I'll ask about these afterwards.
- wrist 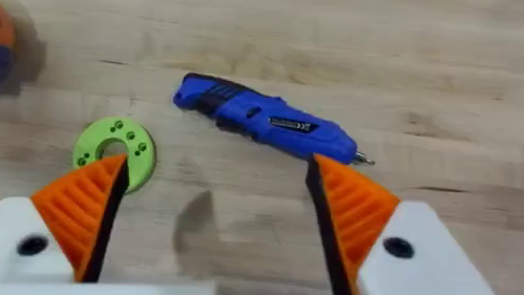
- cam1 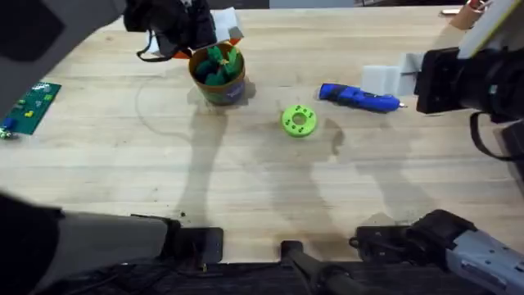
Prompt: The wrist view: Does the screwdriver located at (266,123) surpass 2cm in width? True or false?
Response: true

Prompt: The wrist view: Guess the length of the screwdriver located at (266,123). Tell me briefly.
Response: Lengthwise, the screwdriver located at (266,123) comes in at around 22cm.

